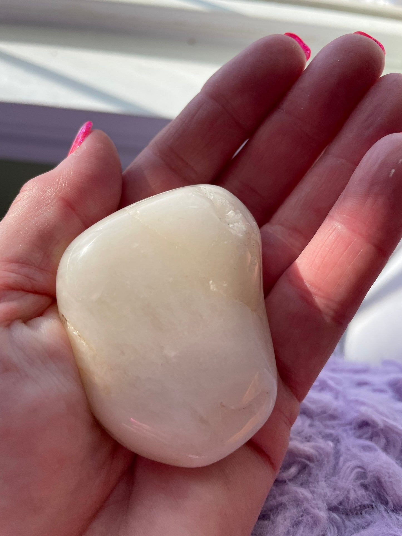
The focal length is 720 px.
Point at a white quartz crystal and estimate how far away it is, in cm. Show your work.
Pixel: (172, 325)
Opposite edges: (155, 196), (192, 466)
Size in the image = sqrt((192 - 155)^2 + (466 - 196)^2) = 273 px
Real size ≈ 6.4 cm
Distance from the camera = focal length * real size / size in the image = 720 * 6.4 / 273 = 16.9 cm
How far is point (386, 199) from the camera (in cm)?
17.8
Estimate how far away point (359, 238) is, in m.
0.181
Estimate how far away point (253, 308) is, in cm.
17.5
